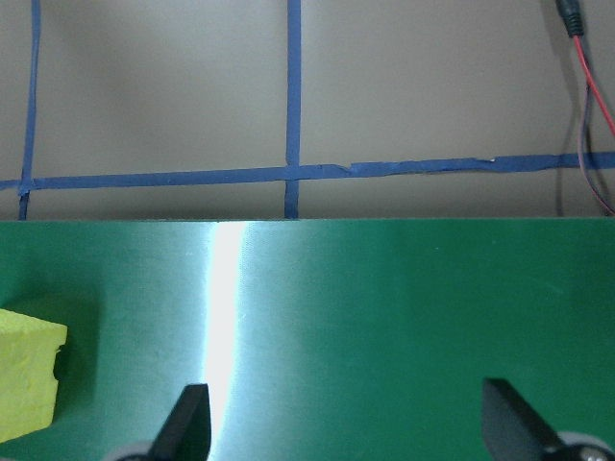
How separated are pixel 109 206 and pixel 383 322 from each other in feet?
0.812

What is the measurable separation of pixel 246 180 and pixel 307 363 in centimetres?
14.6

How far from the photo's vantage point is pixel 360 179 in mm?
295

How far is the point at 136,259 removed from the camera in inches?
10.32

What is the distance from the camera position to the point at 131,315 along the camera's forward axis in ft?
0.855

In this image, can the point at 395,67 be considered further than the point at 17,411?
Yes

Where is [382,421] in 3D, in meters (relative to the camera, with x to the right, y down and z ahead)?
(0.035, 0.092, 0.214)

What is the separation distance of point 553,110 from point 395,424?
20.0cm

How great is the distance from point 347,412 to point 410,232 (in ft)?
0.309

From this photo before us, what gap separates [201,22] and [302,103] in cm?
10.8

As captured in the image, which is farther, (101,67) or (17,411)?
(101,67)

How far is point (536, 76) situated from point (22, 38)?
42.0 cm

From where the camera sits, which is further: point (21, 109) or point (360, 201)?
point (21, 109)

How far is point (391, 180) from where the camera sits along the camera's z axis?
28.9cm

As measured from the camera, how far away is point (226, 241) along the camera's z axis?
24.5cm

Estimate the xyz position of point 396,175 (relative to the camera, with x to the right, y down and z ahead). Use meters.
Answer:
(0.055, -0.035, 0.288)

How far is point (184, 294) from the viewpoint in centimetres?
25.1

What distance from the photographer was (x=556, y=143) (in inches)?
10.28

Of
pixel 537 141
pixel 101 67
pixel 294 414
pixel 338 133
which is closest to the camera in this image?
pixel 294 414

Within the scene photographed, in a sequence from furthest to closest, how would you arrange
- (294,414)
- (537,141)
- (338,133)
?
1. (338,133)
2. (537,141)
3. (294,414)

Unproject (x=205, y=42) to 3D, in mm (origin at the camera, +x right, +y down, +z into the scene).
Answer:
(-81, -142, 337)

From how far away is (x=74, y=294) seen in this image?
0.274 metres

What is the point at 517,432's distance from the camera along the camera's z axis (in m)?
0.119
